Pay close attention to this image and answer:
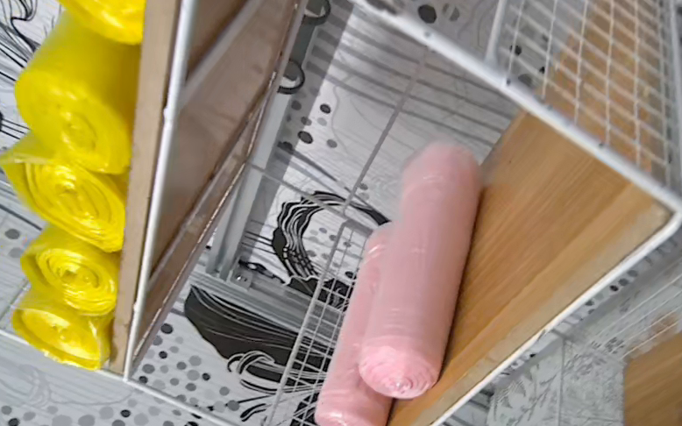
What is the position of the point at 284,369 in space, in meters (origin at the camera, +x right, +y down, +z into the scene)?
(-0.072, 0.201, 0.808)

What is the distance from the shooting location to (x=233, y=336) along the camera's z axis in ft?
2.666

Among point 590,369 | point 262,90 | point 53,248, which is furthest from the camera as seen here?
point 590,369

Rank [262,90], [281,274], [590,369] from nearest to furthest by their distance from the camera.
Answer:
[262,90], [590,369], [281,274]

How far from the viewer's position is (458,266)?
1.125 ft

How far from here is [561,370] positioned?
659 millimetres

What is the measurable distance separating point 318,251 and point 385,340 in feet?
1.536

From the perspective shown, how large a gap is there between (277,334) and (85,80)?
2.095 feet

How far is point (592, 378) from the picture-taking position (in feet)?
1.940

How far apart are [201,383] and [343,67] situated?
1.355 feet

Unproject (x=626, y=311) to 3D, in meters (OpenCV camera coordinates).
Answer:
(0.306, 0.098, 0.584)

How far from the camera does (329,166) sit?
2.197 feet

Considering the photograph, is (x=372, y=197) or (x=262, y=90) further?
(x=372, y=197)

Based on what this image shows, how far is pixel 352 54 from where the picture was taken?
1.875 ft

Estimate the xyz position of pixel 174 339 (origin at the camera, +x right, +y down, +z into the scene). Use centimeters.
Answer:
(-20.5, 15.4, 78.4)

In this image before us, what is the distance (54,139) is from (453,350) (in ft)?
0.649

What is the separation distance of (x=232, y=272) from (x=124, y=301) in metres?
0.512

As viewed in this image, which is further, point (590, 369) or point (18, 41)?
point (18, 41)

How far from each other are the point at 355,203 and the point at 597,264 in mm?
502

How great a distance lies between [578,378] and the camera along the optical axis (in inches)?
24.22

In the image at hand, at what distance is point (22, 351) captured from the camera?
72.1cm

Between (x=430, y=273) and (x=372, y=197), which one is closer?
(x=430, y=273)

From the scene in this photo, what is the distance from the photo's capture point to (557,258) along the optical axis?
22.9cm
